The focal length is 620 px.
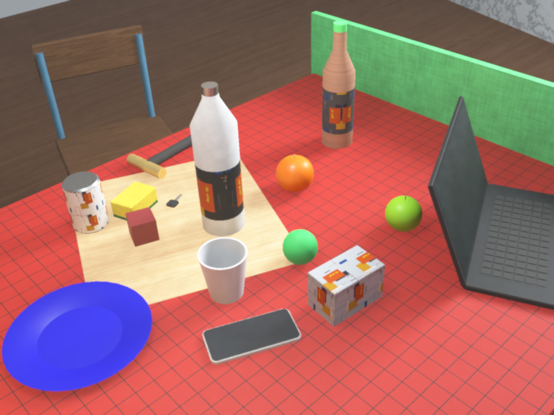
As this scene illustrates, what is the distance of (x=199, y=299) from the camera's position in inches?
43.58

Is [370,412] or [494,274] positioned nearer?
[370,412]

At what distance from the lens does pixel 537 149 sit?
1.434 metres

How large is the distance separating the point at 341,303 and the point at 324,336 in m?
0.061

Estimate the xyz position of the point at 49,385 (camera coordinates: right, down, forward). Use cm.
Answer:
(-34.7, 27.2, 94.4)

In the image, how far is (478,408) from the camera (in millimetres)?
904

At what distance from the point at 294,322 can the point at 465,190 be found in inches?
16.58

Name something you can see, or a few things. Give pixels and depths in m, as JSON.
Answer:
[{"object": "cup", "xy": [226, 279], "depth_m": 1.047}, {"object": "hammer", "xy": [158, 158], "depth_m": 1.466}, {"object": "ball", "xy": [300, 247], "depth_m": 1.130}, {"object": "laptop", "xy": [492, 223], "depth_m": 1.235}]

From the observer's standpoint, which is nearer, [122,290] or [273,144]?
[122,290]

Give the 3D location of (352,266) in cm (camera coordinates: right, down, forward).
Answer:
(12.8, 10.1, 105.0)

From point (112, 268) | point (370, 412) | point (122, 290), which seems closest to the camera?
point (370, 412)

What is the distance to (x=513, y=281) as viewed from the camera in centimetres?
109.9

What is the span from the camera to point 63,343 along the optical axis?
40.41 inches

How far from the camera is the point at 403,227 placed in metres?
1.214

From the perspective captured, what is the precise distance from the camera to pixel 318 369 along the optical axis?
3.187ft

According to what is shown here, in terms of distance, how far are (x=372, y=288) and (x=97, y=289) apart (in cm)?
49.2

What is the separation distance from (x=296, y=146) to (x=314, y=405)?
761 mm

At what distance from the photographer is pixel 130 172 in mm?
1459
